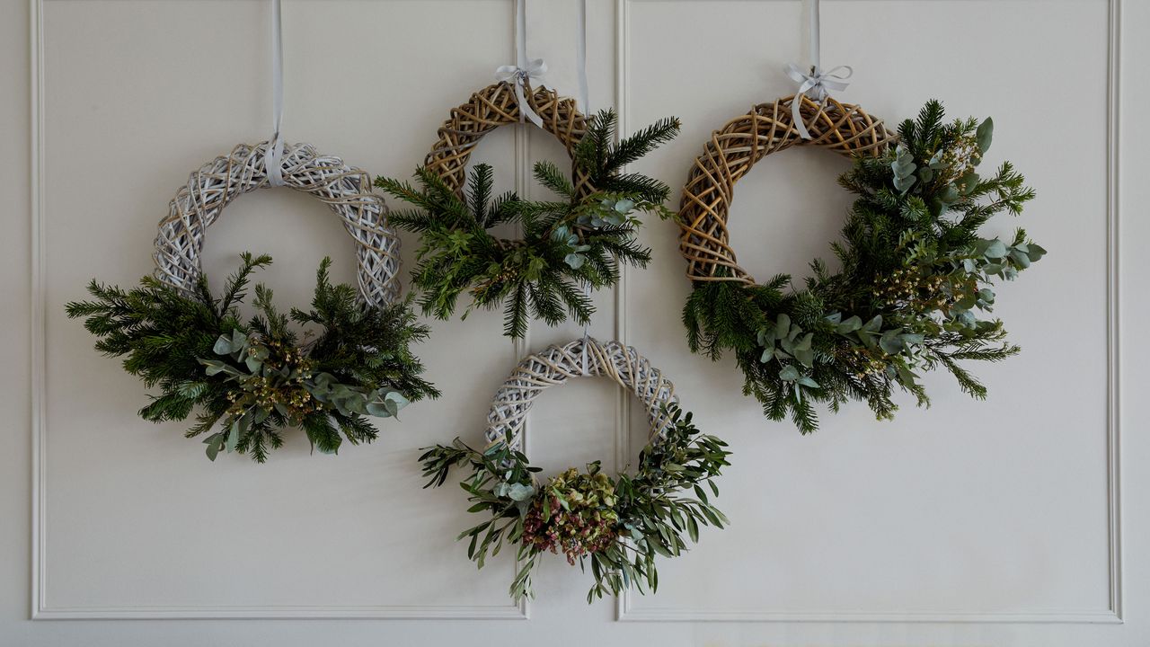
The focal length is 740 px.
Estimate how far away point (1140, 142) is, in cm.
107.3
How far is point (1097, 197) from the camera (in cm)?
107.3
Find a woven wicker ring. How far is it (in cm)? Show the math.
Pixel: (296, 176)
Edge pixels: (169, 206), (385, 220)
Apparent span = sqrt((385 - 169)^2 + (220 - 206)^2) = 216 px
Real span: about 29.3 cm
Depth = focal length * real span / apparent span = 740 * 29.3 / 216 = 100.4 cm
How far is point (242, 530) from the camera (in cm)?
108.0
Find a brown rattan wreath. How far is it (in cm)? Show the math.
Pixel: (740, 159)
Edge pixels: (678, 237), (849, 103)
Apparent span = sqrt((849 - 678)^2 + (237 - 103)^2) = 217 px
Real span: about 29.5 cm
Depth = focal length * real span / apparent span = 740 * 29.5 / 217 = 100.6 cm
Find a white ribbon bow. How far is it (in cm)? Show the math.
Pixel: (814, 89)
Edge pixels: (791, 121), (838, 66)
Apparent span = sqrt((838 - 791)^2 + (121 - 66)^2) = 72 px
Real span: about 10.1 cm
Depth = focal length * real span / apparent span = 740 * 10.1 / 72 = 103.8 cm
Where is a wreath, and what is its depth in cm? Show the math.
Pixel: (878, 258)
Edge pixels: (685, 323), (1033, 196)
Apparent span = sqrt((1033 - 685)^2 + (323 - 196)^2) = 370 px
Real span: about 49.8 cm
Depth = focal length * real span / apparent span = 740 * 49.8 / 370 = 99.6 cm
